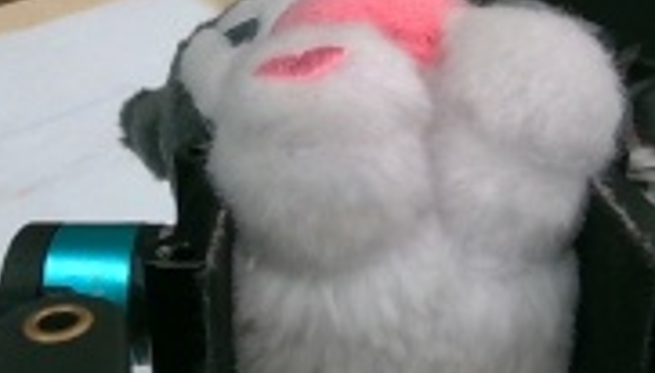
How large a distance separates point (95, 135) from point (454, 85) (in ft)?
1.422

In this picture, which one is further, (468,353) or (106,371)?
(468,353)

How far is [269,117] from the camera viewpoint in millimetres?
89

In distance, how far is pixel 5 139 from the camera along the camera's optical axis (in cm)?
48.9

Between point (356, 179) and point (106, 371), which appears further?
point (356, 179)

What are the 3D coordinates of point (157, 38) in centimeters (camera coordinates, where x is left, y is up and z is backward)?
(13.1, 11.4, -59.7)

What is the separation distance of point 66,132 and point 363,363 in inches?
17.57

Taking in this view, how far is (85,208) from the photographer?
1.443 ft

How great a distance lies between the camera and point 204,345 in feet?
0.257

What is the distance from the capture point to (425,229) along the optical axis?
0.090m

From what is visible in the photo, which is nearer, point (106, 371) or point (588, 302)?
point (106, 371)

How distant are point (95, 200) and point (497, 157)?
1.270 feet

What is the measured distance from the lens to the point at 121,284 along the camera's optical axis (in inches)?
3.19

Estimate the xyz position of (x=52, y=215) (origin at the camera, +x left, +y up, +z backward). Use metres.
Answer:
(0.154, -0.016, -0.436)

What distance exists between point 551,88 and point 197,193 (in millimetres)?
43

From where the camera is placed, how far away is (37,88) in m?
0.535

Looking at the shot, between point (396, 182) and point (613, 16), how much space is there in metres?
0.192

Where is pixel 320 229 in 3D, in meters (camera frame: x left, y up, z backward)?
(0.001, -0.005, -0.087)

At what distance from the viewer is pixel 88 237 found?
8.6cm

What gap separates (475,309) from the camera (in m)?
0.090

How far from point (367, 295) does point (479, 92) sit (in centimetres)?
2.6
